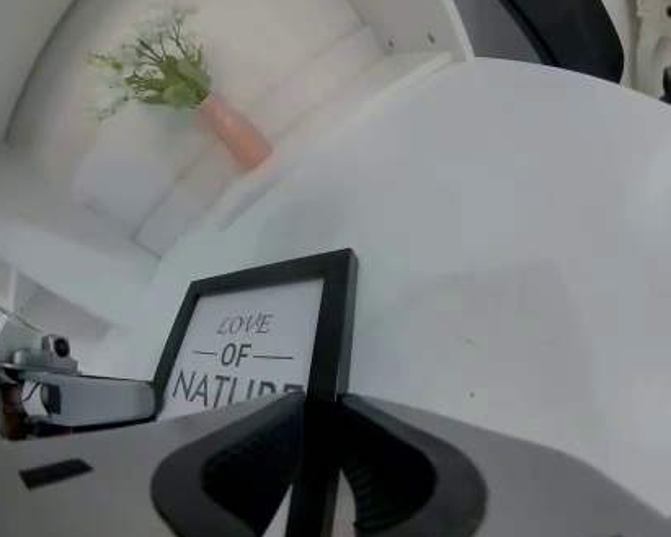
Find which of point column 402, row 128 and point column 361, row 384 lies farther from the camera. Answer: point column 402, row 128
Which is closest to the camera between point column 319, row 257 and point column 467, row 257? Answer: point column 467, row 257
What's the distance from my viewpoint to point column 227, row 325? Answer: 14.4 cm
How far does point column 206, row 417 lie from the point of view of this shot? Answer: 7.3 cm
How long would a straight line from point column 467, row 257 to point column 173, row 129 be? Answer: 55.3 cm
